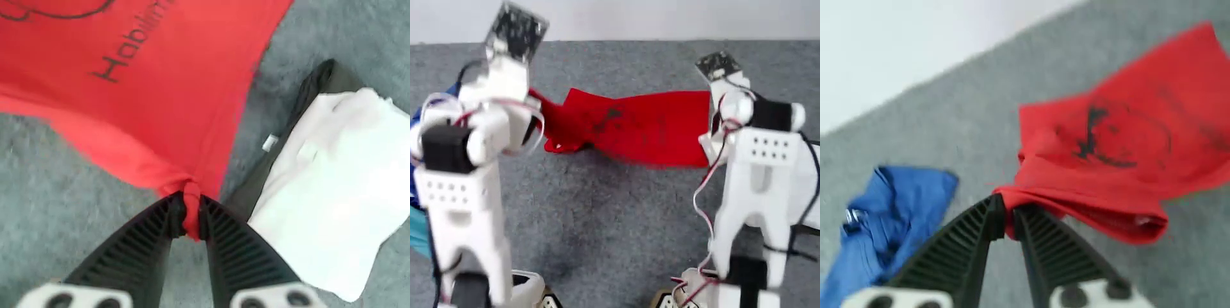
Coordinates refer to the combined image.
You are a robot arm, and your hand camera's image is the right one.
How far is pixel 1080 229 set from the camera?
0.33m

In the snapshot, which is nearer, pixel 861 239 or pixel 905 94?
pixel 861 239

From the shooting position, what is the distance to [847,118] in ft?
1.55

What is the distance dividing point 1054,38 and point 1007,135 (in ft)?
0.55

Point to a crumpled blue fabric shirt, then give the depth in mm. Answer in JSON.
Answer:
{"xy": [897, 212], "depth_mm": 384}

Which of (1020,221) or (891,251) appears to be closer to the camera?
(1020,221)

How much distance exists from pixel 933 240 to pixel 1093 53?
0.38 m

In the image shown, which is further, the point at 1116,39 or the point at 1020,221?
the point at 1116,39

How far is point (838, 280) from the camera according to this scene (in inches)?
13.27

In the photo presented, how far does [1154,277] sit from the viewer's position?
299 millimetres

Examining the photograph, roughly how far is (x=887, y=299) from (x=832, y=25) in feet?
1.27

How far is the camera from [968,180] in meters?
0.39

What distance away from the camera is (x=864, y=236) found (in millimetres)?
355

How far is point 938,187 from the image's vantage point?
0.38 meters

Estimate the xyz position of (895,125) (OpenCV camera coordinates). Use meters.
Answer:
(-0.199, -0.046, 0.450)

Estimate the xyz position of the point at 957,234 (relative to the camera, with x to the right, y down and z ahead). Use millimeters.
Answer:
(-24, 28, 103)

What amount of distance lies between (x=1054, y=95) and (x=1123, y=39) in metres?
0.12

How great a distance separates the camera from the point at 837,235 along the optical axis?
0.41m
